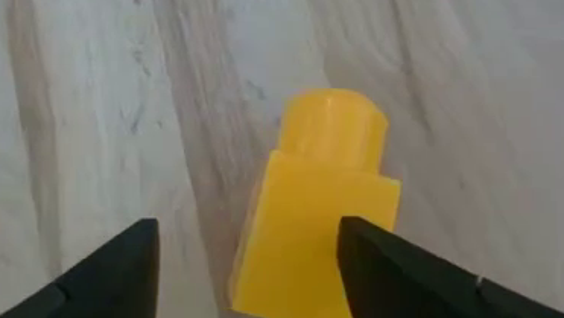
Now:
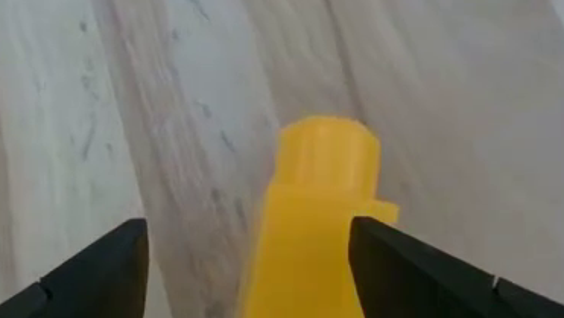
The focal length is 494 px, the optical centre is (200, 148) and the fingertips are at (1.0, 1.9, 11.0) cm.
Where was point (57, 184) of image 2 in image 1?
[104, 158]
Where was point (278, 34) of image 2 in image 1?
[337, 16]
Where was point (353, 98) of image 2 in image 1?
[410, 83]
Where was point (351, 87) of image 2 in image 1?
[409, 73]
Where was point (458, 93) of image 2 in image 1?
[520, 85]
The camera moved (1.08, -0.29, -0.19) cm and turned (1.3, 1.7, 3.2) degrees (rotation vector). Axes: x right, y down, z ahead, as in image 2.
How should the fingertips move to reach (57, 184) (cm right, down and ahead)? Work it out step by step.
In image 1: (104, 158)
Lens distortion: small
Corrected for the turn = (104, 158) rotated by (-1.3, -1.7, -3.2) degrees = (90, 175)
Disparity in x = 90 - 57 = 33 px
Pixels from centre = 90 - 200 = -110 px
Depth = (focal length * move right - pixels from centre * move ahead) / disparity = (494 * 1.08 - (-110) * (-0.19)) / 33 = (533.52 - 20.9) / 33 = 512.62 / 33 = 15.5 cm
Right of the camera = (x - centre x) * depth / focal length = (57 - 200) * 15.5 / 494 = -4.5 cm
Down from the camera = (y - centre y) * depth / focal length = (184 - 148) * 15.5 / 494 = 1.1 cm
From the fingertips = (right, down, depth) - fingertips = (-4.5, 1.1, 15.5) - (1.0, 1.9, 11.0) = (-5.5, -0.8, 4.5) cm
If I closed now, would that point be between the fingertips? no
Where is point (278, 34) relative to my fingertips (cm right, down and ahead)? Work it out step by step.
In image 1: (337, 16)
Lens distortion: small
Corrected for the turn = (337, 16) rotated by (-1.3, -1.7, -3.2) degrees = (313, 22)
Disparity in x = 313 - 278 = 35 px
Pixels from centre = 313 - 200 = 113 px
Depth = (focal length * move right - pixels from centre * move ahead) / disparity = (494 * 1.08 - 113 * (-0.19)) / 35 = (533.52 - (-21.47)) / 35 = 554.99 / 35 = 15.9 cm
Right of the camera = (x - centre x) * depth / focal length = (278 - 200) * 15.9 / 494 = 2.5 cm
Down from the camera = (y - centre y) * depth / focal length = (34 - 148) * 15.9 / 494 = -3.7 cm
From the fingertips = (right, down, depth) - fingertips = (2.5, -3.7, 15.9) - (1.0, 1.9, 11.0) = (1.5, -5.6, 4.9) cm
If I closed now, would that point be between the fingertips? no
